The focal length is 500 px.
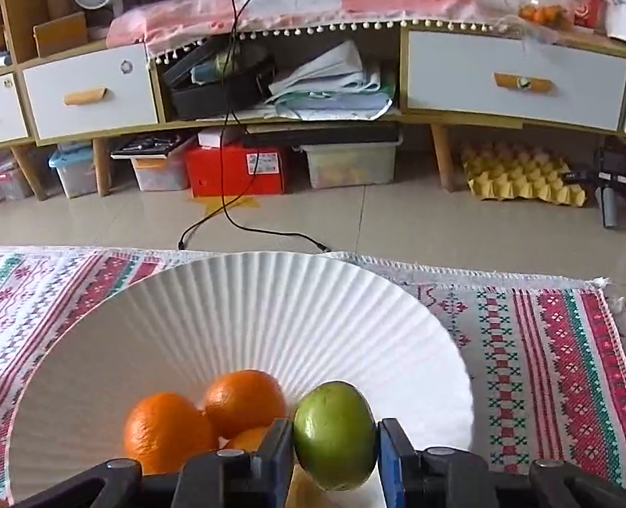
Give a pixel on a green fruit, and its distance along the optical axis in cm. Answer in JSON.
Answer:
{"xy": [334, 434], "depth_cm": 13.0}

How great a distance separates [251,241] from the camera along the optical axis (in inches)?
39.99

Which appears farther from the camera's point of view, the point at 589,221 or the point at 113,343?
the point at 589,221

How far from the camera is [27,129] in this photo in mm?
1143

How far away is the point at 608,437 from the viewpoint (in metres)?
0.202

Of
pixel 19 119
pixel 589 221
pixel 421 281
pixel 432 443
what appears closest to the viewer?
pixel 432 443

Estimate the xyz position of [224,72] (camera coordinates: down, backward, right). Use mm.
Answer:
(-380, -987, -185)

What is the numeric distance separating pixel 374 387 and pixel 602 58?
3.165 ft

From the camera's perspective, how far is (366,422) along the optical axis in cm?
13.4

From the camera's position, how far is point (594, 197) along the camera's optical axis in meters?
1.099

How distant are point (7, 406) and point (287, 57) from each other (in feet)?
3.444

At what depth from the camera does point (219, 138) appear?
1124 mm

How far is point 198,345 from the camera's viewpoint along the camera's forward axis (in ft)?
0.873

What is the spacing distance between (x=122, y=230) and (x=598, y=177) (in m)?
1.103

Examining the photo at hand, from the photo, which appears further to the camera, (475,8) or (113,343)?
(475,8)

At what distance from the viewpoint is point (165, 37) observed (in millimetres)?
981

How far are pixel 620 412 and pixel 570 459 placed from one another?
45mm

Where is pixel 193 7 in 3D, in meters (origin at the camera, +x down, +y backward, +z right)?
(-0.554, -0.999, -0.267)
